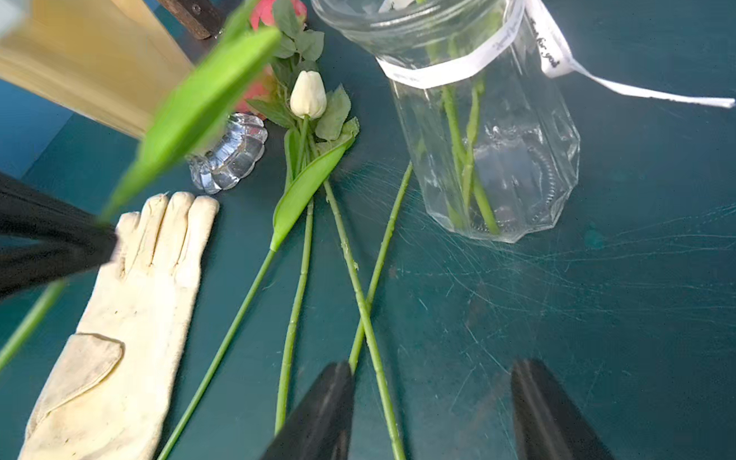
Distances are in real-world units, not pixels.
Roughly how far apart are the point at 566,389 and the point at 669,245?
10.2cm

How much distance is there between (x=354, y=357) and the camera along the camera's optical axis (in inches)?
10.85

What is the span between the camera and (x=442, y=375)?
0.25 metres

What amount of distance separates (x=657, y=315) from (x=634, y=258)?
1.29 inches

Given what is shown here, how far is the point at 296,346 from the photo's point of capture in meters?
0.30

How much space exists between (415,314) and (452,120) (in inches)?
5.65

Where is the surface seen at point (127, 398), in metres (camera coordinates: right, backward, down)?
(-0.188, -0.353, 0.122)

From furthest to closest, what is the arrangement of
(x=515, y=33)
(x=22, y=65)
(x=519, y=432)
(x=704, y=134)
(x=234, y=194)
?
(x=234, y=194)
(x=22, y=65)
(x=704, y=134)
(x=515, y=33)
(x=519, y=432)

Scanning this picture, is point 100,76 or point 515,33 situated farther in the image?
point 100,76

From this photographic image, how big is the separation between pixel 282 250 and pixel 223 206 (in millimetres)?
104

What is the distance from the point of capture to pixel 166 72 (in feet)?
1.07

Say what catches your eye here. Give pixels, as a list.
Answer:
- clear ribbed vase (474, 90)

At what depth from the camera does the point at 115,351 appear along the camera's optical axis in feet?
1.24

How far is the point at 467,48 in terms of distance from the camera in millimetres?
134

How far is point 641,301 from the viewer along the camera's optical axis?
20.7cm

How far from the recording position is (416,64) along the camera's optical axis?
0.466 feet

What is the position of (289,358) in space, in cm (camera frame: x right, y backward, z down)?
(-5.4, -30.2, 8.6)

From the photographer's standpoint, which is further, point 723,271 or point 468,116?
point 723,271
